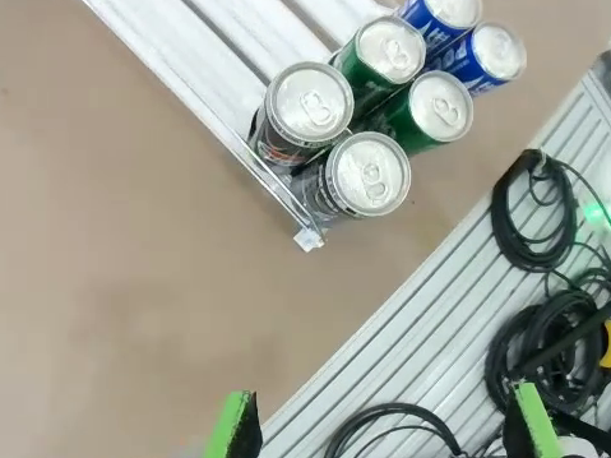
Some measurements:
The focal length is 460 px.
how far away is pixel <207, 338> from the camera in this shot
Measure in mm.
404 millimetres.
What's the camera depth reading for pixel <217, 385> in mm?
404 millimetres.
Give an estimate of the distance between pixel <129, 26> and pixel <473, 72>. Measure in mm.
309 millimetres.
Pixel <361, 346>: less than 1000 millimetres from camera?
Yes.
How far does the camera sit from pixel <129, 26> in mm?
388 millimetres.
Depth-wise, which is further back, pixel <473, 72> or pixel <154, 299>?
Pixel <154, 299>.
Depth reading at pixel <124, 271> in mm?
390 millimetres.
